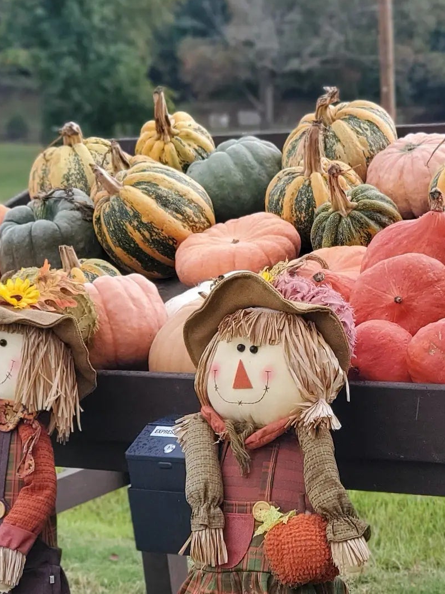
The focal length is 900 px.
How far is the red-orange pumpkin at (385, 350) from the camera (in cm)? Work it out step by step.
Endpoints: (381, 320), (381, 381)
True span: about 13.3 cm
Span in the image = 381 - 320 = 61 px
Depth = focal length * true span / span in the image = 900 * 13.3 / 61 = 196.2 cm
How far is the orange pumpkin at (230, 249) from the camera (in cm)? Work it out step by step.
Endpoints: (174, 265), (298, 232)
True span: about 40.3 cm
Span in the image = sqrt((298 - 174)^2 + (265 - 232)^2) = 128 px
Depth = focal length * true span / span in the image = 900 * 40.3 / 128 = 283.4 cm
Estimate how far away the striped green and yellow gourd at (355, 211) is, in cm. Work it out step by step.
Endpoints: (314, 217), (401, 218)
True span: about 26.6 cm
Span in the image = sqrt((401 - 314)^2 + (218 - 217)^2) = 87 px
Depth = focal length * true span / span in the image = 900 * 26.6 / 87 = 275.2 cm
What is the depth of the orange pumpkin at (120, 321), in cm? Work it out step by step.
Endpoints: (129, 274), (129, 368)
True span: about 24.6 cm
Span in the image = 368 - 274 = 94 px
Depth = focal length * true span / span in the image = 900 * 24.6 / 94 = 235.5 cm
